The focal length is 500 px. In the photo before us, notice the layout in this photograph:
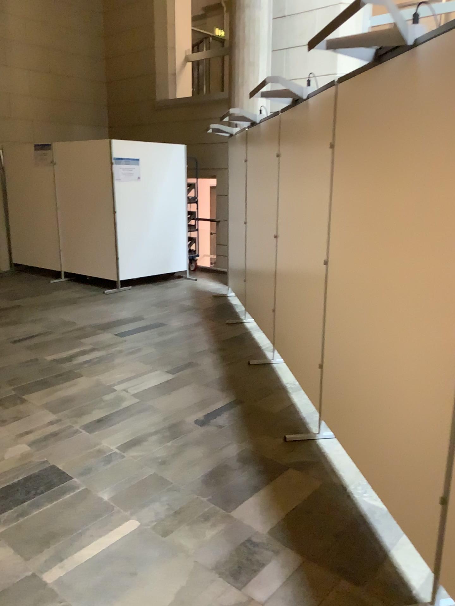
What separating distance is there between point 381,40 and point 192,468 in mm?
2132

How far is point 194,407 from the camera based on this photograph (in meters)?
3.34

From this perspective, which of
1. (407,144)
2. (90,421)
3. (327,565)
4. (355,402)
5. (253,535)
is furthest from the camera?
(90,421)

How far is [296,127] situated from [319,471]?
6.87ft

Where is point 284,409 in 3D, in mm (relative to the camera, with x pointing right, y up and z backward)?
(367, -713, -3312)

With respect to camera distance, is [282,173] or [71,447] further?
[282,173]

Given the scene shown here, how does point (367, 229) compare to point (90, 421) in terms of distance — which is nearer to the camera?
point (367, 229)

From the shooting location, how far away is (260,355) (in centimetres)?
434

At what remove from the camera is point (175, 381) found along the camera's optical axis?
3.78 metres

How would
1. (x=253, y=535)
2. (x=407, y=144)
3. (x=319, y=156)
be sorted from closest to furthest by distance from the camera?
1. (x=407, y=144)
2. (x=253, y=535)
3. (x=319, y=156)

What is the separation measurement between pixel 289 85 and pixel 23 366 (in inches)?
112

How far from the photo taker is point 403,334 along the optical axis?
6.28 ft

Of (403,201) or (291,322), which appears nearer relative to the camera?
(403,201)

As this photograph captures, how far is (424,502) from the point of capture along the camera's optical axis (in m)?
1.79

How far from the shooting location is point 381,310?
82.3 inches

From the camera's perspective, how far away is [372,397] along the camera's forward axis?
2.21 m

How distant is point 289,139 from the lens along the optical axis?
3.44 metres

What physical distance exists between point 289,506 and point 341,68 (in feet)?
6.82

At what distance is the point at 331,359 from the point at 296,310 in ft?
2.36

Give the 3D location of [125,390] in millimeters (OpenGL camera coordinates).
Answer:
(-733, -638, -3592)

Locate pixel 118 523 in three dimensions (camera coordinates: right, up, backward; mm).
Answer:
(-485, -980, -2223)

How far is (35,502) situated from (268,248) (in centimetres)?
260

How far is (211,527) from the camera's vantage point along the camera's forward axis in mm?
2191
